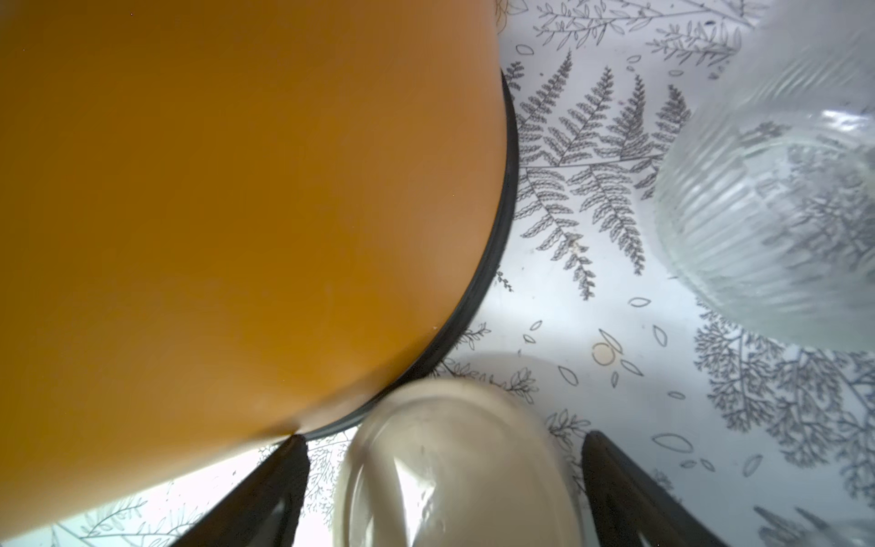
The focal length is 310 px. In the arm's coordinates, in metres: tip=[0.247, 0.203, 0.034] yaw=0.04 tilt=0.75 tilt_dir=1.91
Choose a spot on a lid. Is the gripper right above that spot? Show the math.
Lid: pixel (454, 473)
Spot straight below the gripper: (448, 445)
Offset right in the picture: about 0.002 m
Offset up in the picture: about -0.008 m
Picture right, in the arm's axes = (cos(yaw), sin(yaw)) = (cos(0.04), sin(0.04)) = (0.999, 0.040)
Picture up, in the arm's axes = (-sin(yaw), cos(yaw)) = (-0.040, 0.999)
Move = offset right * picture right + offset up * picture up = 0.002 * (0.999, 0.040) + (-0.008) * (-0.040, 0.999) = (0.002, -0.008) m
Goal = tip + move = (0.247, 0.203) + (0.002, -0.008) = (0.249, 0.195) m
Distance to move = sqrt(0.002^2 + (-0.008)^2) = 0.008 m
Lined up (within 0.02 m)? 0.008 < 0.02, so yes
